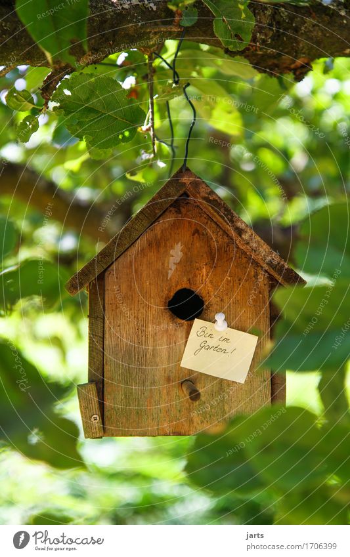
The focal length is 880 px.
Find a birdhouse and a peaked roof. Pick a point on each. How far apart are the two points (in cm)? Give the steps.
Birdhouse: at (165, 311), depth ≈ 79.7 cm
Peaked roof: at (209, 207), depth ≈ 77.4 cm
Difference across the image ≈ 10.0 cm
Depth difference = 79.7 - 77.4 = 2.3 cm
Distance = sqrt(difference across the image^2 + depth difference^2) = sqrt(10.0^2 + 2.3^2) = 10.3 cm
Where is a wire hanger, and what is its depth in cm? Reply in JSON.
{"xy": [168, 107], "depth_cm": 84.9}
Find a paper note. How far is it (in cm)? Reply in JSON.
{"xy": [219, 351], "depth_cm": 79.7}
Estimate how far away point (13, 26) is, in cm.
68.7
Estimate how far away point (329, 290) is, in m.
0.48
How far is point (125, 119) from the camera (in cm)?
74.0
